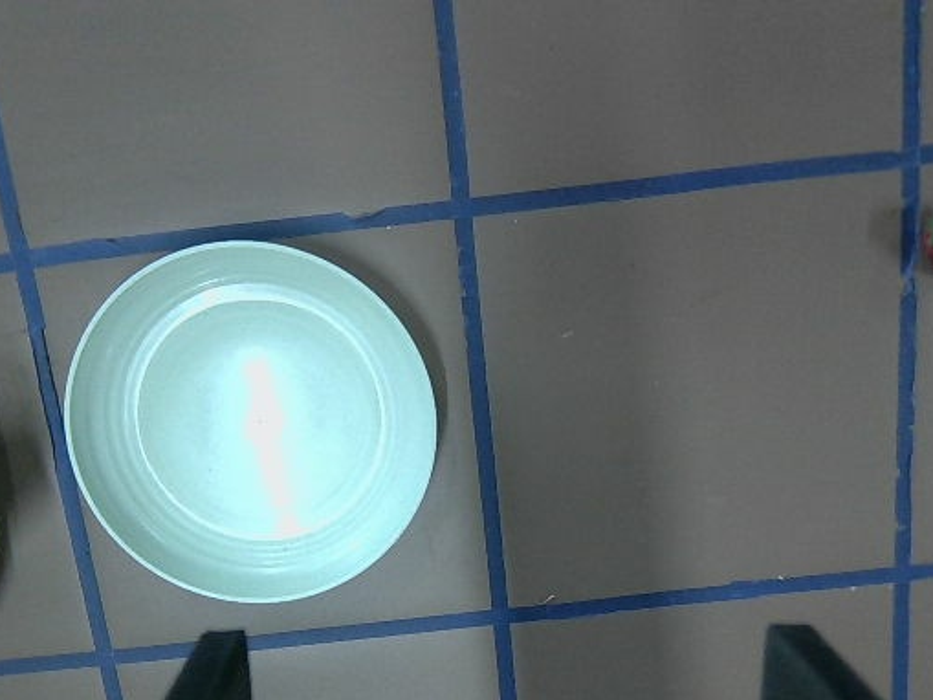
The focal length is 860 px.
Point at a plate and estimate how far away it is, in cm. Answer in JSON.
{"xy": [250, 420], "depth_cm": 47.5}
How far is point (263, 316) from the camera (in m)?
0.461
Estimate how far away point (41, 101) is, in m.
0.441
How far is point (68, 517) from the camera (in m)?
0.494
